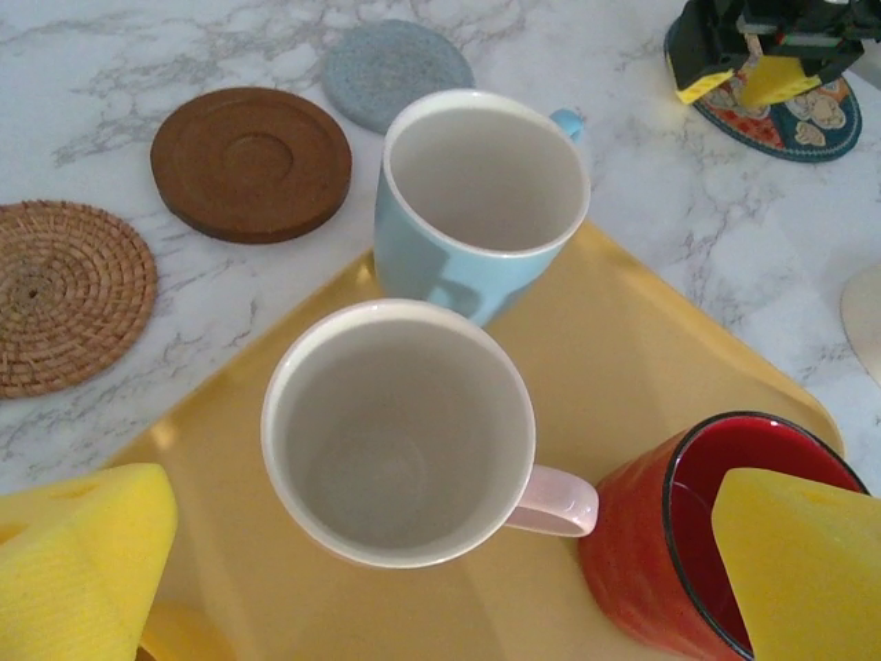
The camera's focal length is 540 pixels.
Keeping the gripper fixed, to line up with it the red cup at pixel <661, 552> would have to be pushed in this view to the left.
Left/right direction to push the white cup at pixel <401, 434> to the red cup at pixel <661, 552>: right.
Along the image's vertical axis, the red cup at pixel <661, 552> is displaced from the yellow tray at pixel <661, 358> in this direction: down.
The horizontal direction the blue cup at pixel <482, 181> must move in the image to reach the yellow tray at pixel <661, 358> is right.
Against the yellow tray at pixel <661, 358>, in depth from the camera, the red cup at pixel <661, 552> is closer.
Vertical direction of the blue cup at pixel <482, 181> from the red cup at pixel <661, 552> in the frame: up
